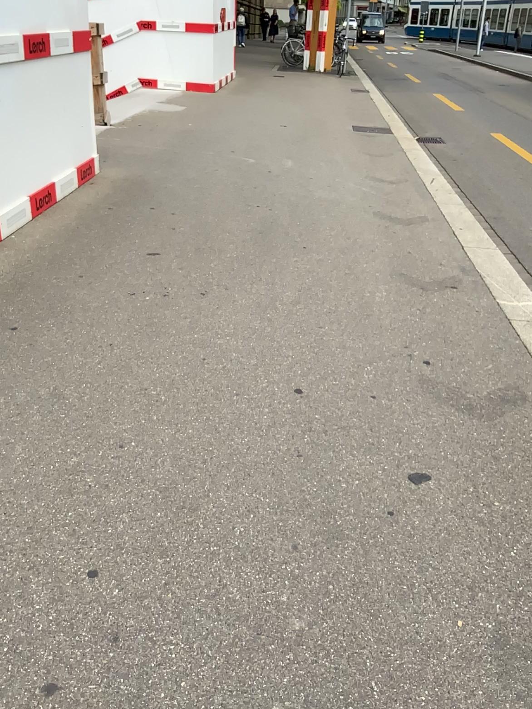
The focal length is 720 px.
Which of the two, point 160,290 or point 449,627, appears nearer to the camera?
point 449,627

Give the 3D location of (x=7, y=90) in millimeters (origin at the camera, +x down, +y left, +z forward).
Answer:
(-1552, 1516, 4238)

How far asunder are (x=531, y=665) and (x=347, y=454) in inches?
36.8

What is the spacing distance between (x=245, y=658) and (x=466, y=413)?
1.47 meters

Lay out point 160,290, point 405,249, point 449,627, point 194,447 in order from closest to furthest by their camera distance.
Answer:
point 449,627 < point 194,447 < point 160,290 < point 405,249

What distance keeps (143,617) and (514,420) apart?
1.65m

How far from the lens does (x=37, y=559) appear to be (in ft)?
6.32

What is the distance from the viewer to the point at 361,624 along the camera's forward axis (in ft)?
5.91

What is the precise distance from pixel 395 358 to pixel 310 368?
0.42 m

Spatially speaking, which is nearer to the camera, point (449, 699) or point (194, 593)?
point (449, 699)

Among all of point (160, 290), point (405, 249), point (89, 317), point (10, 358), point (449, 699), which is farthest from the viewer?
point (405, 249)

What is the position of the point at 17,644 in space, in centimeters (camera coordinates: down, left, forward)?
(66, 57, 167)

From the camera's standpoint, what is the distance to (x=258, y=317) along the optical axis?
3505 millimetres

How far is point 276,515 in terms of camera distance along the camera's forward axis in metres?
2.17

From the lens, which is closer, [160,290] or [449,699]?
[449,699]

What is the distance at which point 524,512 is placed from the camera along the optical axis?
2.27 meters

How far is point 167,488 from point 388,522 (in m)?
0.68

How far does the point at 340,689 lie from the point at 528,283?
10.5 ft

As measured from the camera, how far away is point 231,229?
4.75 m

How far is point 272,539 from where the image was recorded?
81.5 inches

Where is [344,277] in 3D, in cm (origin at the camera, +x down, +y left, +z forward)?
(-44, -44, 409)

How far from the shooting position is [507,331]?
3.58 m

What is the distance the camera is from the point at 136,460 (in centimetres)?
237
